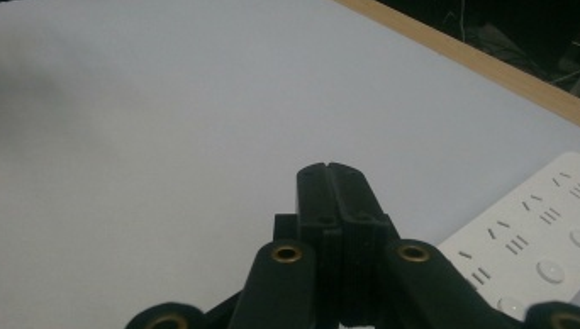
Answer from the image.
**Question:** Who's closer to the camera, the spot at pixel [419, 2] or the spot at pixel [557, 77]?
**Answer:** the spot at pixel [419, 2]

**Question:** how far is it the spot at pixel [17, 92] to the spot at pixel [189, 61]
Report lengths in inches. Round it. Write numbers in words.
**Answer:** six inches

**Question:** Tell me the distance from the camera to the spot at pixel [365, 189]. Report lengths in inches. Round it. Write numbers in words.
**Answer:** four inches

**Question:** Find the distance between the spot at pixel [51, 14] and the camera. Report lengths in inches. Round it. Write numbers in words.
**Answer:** eighteen inches

